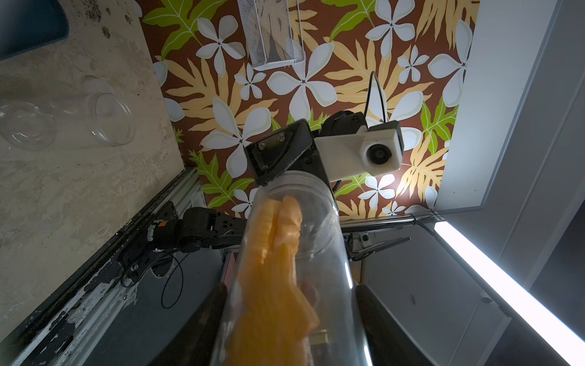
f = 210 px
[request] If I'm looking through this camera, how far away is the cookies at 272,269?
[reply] 8.0 cm
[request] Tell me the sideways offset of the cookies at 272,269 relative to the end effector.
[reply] 0.7 cm left
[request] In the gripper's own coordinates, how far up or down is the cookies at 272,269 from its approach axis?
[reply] 2.3 cm up
